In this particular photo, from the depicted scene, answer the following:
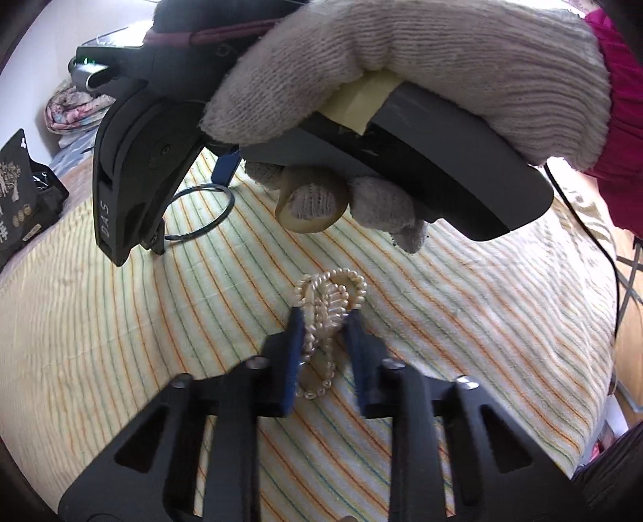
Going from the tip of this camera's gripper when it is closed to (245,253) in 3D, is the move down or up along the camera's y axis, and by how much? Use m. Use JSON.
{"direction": "up", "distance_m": 0.035}

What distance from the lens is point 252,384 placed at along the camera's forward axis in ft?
0.229

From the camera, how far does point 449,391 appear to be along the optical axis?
0.069m

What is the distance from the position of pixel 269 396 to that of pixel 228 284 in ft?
0.256

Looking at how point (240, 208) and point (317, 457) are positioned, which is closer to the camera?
point (317, 457)

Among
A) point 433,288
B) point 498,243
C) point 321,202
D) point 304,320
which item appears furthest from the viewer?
point 498,243

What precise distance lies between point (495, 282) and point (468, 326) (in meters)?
0.043

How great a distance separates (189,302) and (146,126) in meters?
0.100

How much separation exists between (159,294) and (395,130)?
5.84 inches

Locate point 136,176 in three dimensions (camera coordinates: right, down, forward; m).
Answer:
(-0.064, -0.026, 0.064)

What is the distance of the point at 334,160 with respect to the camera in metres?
0.084

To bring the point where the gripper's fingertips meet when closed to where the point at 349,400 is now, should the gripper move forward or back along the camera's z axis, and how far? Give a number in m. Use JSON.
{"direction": "back", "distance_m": 0.035}

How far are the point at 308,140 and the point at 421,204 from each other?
0.151ft

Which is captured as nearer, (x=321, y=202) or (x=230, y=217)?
(x=321, y=202)

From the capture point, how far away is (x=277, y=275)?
137 mm

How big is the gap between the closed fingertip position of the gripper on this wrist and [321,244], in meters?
0.046

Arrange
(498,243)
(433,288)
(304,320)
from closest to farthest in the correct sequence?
1. (304,320)
2. (433,288)
3. (498,243)

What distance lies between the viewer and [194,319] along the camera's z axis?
117 millimetres

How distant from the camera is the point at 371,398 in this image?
0.221ft

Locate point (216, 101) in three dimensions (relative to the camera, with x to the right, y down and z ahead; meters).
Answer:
(-0.026, -0.037, 0.048)

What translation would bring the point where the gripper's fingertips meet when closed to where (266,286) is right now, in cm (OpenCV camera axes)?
(-3.1, -1.7, 0.2)

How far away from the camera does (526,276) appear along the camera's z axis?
0.136 meters

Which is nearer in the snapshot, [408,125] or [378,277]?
[408,125]

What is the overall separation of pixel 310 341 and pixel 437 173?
8.7 cm

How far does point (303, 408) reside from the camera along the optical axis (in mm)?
93

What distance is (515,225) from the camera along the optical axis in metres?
0.066

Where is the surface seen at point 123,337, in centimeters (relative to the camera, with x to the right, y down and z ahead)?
(-11.7, 5.0, 10.4)
